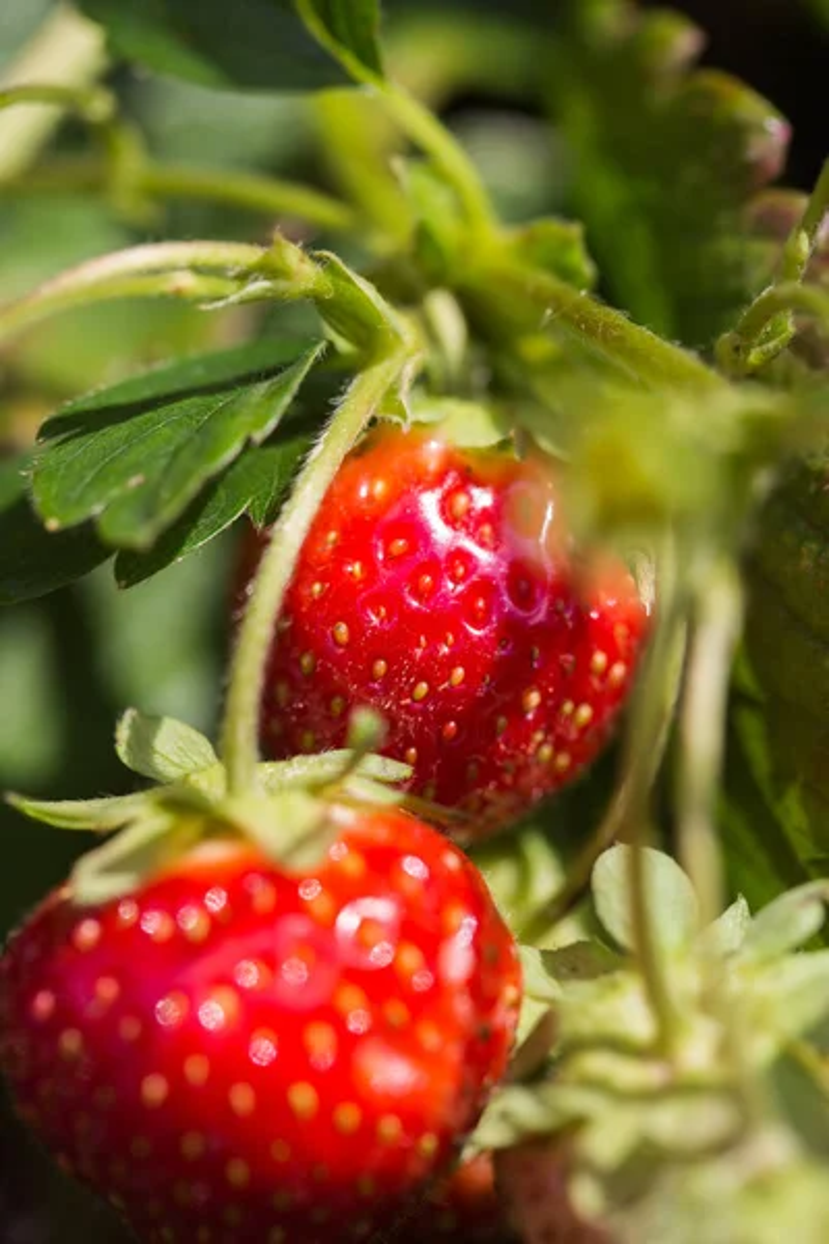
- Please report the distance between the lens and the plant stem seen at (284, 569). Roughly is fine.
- The depth is 19 cm.
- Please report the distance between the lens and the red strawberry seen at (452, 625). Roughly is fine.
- The depth is 21 cm.
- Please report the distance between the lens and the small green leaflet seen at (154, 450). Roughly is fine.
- The depth is 20 cm.
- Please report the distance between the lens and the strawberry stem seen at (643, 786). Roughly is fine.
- The depth is 17 cm.
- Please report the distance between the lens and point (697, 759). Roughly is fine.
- The depth is 16 cm.
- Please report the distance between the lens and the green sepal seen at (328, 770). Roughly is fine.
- The depth is 19 cm.
